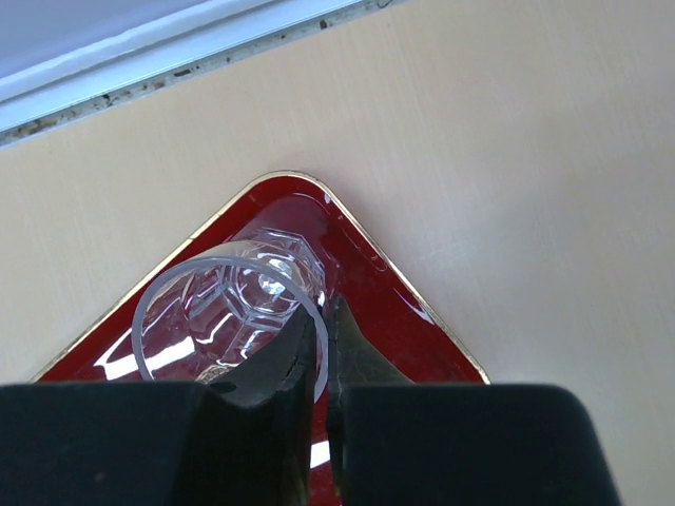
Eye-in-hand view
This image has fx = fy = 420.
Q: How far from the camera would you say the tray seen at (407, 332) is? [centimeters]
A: The tray seen at (407, 332) sits about 21.4 centimeters away.
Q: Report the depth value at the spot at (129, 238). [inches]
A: Somewhere near 9.0 inches.
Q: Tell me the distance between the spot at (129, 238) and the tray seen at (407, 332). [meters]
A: I get 0.159 meters.
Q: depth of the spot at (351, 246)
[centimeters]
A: It's about 21.4 centimeters away.
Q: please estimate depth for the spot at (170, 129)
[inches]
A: Estimated at 8.9 inches.
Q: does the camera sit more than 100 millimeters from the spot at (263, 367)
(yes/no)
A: No
